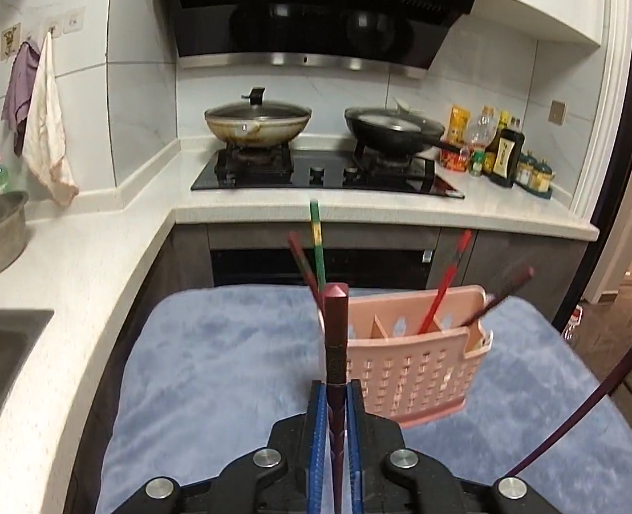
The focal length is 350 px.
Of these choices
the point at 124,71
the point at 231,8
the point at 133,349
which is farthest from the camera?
the point at 231,8

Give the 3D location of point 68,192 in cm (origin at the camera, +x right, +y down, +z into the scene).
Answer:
(-60.1, -17.5, 69.0)

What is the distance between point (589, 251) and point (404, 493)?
53.82 inches

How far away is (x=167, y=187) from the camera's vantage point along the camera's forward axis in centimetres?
88.9

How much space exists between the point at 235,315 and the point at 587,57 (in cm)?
145.2

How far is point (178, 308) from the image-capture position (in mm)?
553

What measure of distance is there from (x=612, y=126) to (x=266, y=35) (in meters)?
1.21

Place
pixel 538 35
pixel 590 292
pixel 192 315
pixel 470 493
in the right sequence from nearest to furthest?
pixel 470 493, pixel 192 315, pixel 538 35, pixel 590 292

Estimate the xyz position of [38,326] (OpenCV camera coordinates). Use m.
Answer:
(-0.420, 0.087, 0.399)

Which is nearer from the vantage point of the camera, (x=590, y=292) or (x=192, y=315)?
(x=192, y=315)

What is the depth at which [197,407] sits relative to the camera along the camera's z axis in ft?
1.24

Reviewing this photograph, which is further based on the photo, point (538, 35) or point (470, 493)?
point (538, 35)

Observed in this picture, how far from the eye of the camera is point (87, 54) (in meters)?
0.56

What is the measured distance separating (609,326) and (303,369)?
247.9 cm

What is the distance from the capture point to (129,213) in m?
0.74

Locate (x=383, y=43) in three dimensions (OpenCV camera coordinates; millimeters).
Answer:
(219, -748, 1041)

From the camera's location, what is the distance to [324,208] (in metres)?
0.82

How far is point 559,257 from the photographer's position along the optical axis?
0.99 metres

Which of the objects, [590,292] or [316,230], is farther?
[590,292]

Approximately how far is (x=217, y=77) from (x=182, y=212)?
0.68 meters

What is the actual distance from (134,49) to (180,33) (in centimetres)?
29.6

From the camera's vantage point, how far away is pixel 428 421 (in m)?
0.37

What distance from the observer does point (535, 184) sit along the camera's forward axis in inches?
44.93
